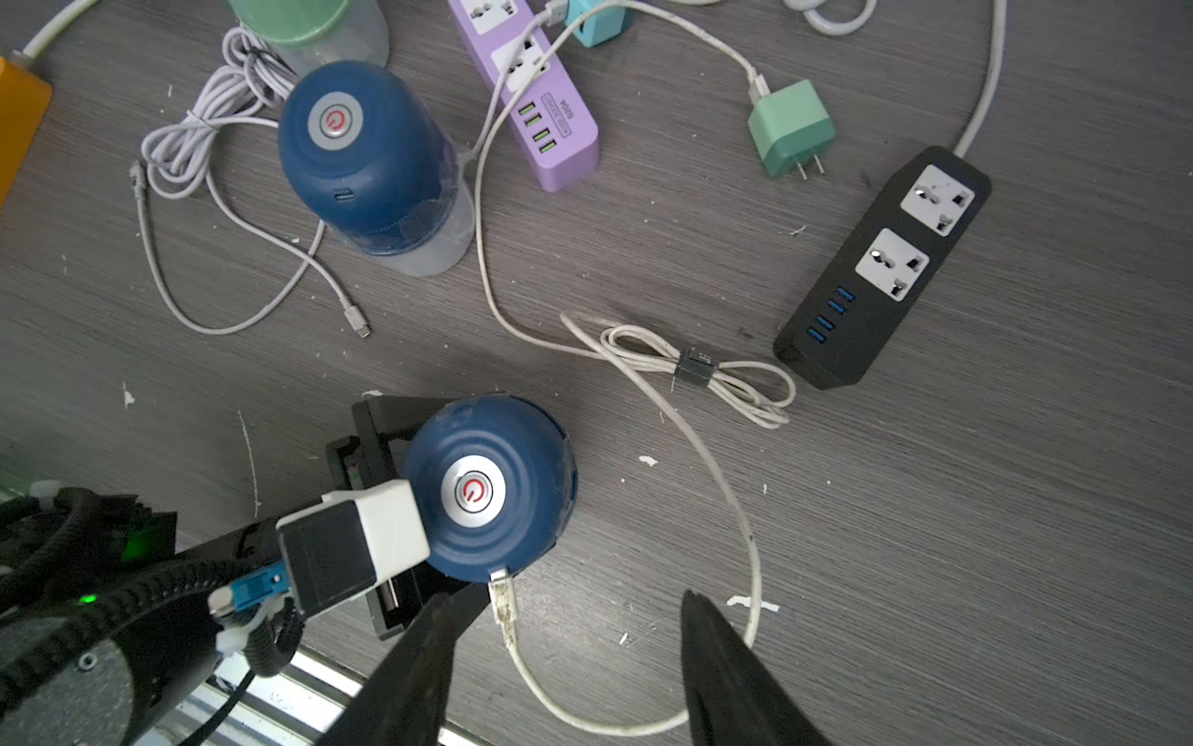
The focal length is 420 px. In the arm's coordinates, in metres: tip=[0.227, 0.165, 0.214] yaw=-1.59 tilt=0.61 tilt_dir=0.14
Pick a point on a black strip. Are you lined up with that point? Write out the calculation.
Black strip: pixel (884, 264)
Where the gripper would land if lowered vertically: (609, 495)
Error right in the picture ≈ 0.176 m
Error up in the picture ≈ 0.141 m
Picture right, in the arm's axes = (cos(yaw), sin(yaw)) = (cos(-1.59), sin(-1.59)) = (-0.019, -1.000)
Picture up, in the arm's axes = (-sin(yaw), cos(yaw)) = (1.000, -0.019)
Move = error right * picture right + error up * picture up = 0.176 * (-0.019, -1.000) + 0.141 * (1.000, -0.019) = (0.138, -0.179) m
Goal = tip + move = (0.227, 0.165) + (0.138, -0.179) = (0.365, -0.014) m
Distance to move = sqrt(0.138^2 + (-0.179)^2) = 0.226 m
Lined up (within 0.02 m)? 0.226 >= 0.02, so no
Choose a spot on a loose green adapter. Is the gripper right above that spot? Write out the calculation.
Loose green adapter: pixel (791, 129)
Where the gripper would land if lowered vertically: (609, 495)
Error right in the picture ≈ 0.127 m
Error up in the picture ≈ 0.233 m
Picture right, in the arm's axes = (cos(yaw), sin(yaw)) = (cos(-1.59), sin(-1.59)) = (-0.019, -1.000)
Picture up, in the arm's axes = (-sin(yaw), cos(yaw)) = (1.000, -0.019)
Move = error right * picture right + error up * picture up = 0.127 * (-0.019, -1.000) + 0.233 * (1.000, -0.019) = (0.231, -0.131) m
Goal = tip + move = (0.227, 0.165) + (0.231, -0.131) = (0.458, 0.034) m
Distance to move = sqrt(0.231^2 + (-0.131)^2) = 0.266 m
Lined up (within 0.02 m)? 0.266 >= 0.02, so no
